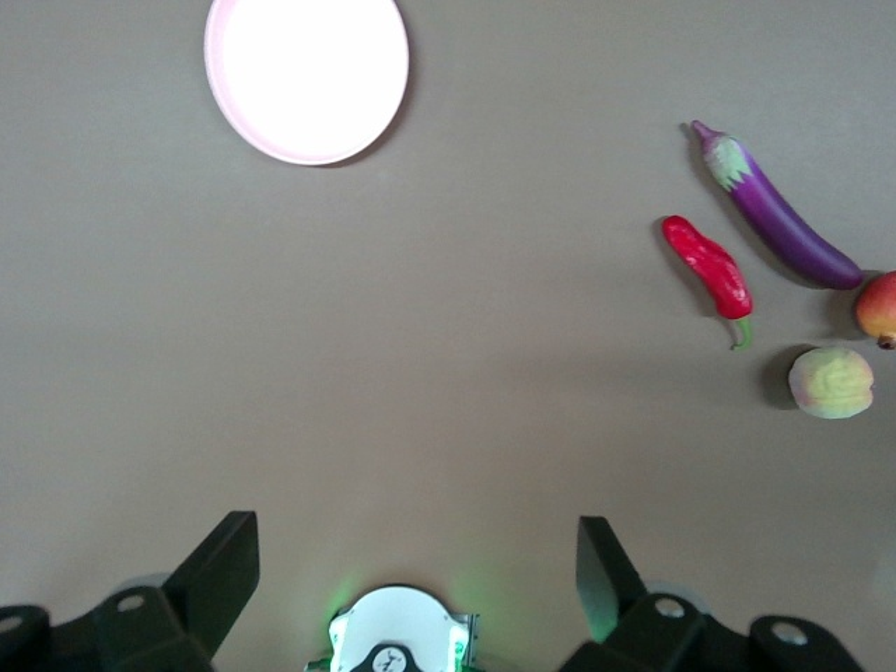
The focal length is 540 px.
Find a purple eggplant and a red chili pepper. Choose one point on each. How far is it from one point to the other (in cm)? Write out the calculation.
Purple eggplant: at (788, 237), depth ≈ 55.3 cm
Red chili pepper: at (702, 252), depth ≈ 56.3 cm
Gap across the image ≈ 8.7 cm
Depth gap = 56.3 - 55.3 = 1.0 cm
Total distance = √(gap across the image² + depth gap²) = √(8.7² + 1.0²) = 8.8 cm
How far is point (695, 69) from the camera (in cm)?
54.2
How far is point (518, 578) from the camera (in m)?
0.715
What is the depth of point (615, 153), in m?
0.567
